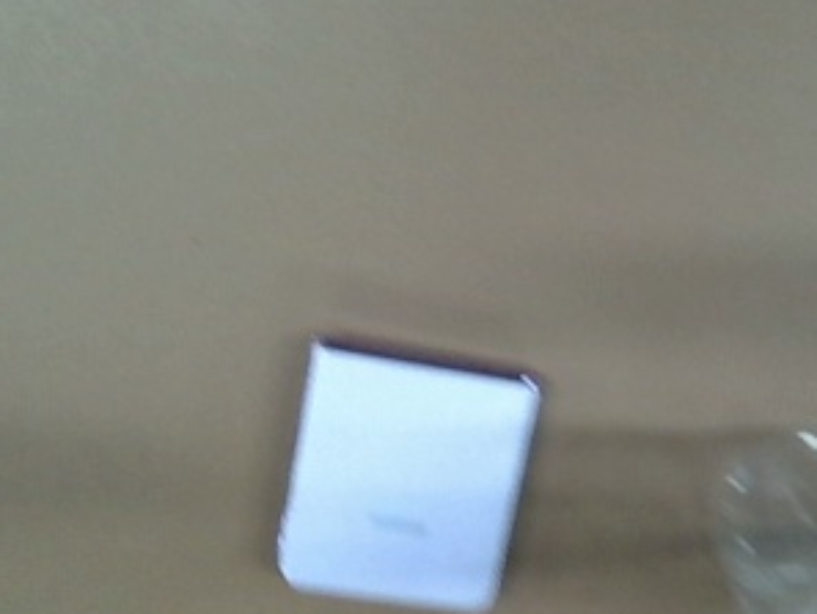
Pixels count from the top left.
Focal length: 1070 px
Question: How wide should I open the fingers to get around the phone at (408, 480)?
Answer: 0.079 m.

